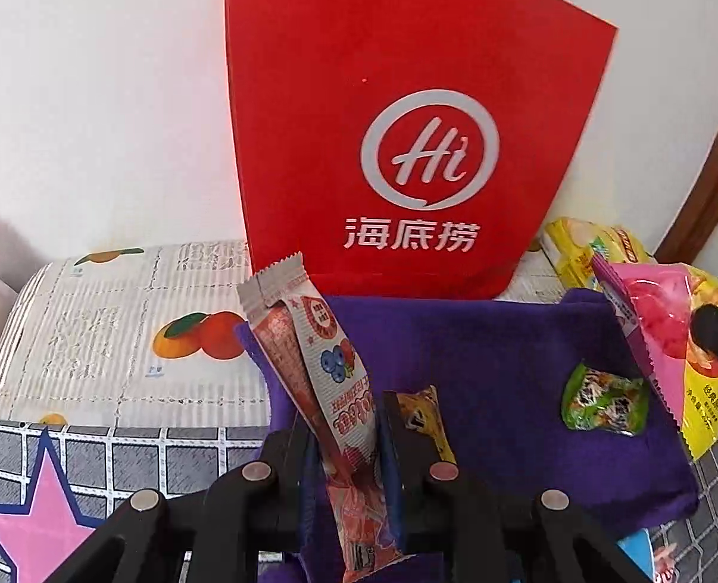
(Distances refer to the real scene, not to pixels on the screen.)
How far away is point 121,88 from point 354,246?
0.241 m

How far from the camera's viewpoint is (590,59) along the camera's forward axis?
0.157 meters

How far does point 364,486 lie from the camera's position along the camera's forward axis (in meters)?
0.097

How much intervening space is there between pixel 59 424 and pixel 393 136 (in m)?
0.308

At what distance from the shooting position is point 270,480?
0.071 m

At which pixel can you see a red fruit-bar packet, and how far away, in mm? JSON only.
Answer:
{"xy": [321, 389], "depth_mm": 88}

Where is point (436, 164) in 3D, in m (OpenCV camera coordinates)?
(0.047, -0.076, 0.207)

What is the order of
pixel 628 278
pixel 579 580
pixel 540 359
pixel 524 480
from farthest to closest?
pixel 540 359
pixel 524 480
pixel 628 278
pixel 579 580

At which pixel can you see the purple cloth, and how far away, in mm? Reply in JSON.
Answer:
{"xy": [473, 348], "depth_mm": 286}

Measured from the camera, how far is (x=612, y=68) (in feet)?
0.897

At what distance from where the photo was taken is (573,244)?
0.359 meters

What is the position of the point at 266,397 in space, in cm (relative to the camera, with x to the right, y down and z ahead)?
(-6.7, 7.6, 25.1)

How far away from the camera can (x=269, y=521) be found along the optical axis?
63mm

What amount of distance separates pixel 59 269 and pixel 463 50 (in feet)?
1.388

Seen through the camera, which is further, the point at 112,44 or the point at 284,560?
the point at 112,44

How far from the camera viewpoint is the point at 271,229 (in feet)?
0.766

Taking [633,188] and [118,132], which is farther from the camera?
[633,188]

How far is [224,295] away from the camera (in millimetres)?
315

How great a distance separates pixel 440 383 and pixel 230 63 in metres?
0.251
